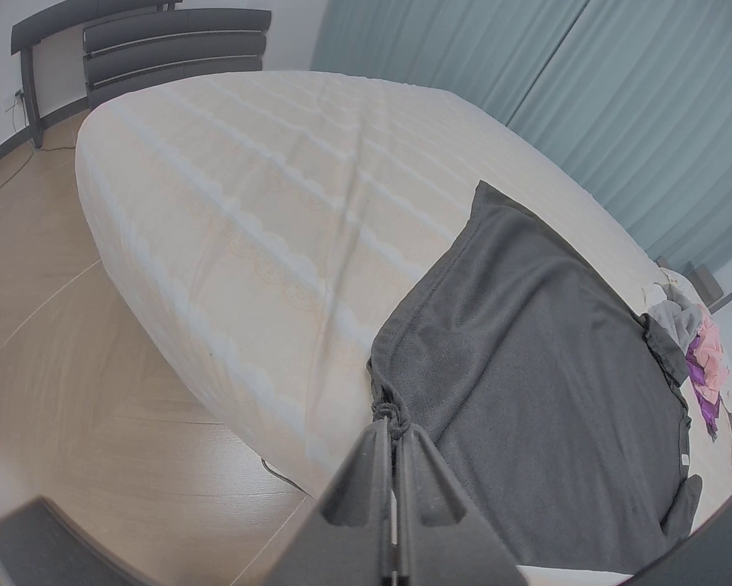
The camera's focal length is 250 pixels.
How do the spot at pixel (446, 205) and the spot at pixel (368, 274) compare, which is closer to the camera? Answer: spot at pixel (368, 274)
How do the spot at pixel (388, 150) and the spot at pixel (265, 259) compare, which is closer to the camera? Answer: spot at pixel (265, 259)
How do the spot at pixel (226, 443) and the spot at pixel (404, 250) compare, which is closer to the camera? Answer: spot at pixel (404, 250)
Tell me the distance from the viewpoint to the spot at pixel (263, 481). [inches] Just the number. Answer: 16.2
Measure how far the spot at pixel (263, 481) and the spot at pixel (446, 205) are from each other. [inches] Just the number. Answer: 22.5
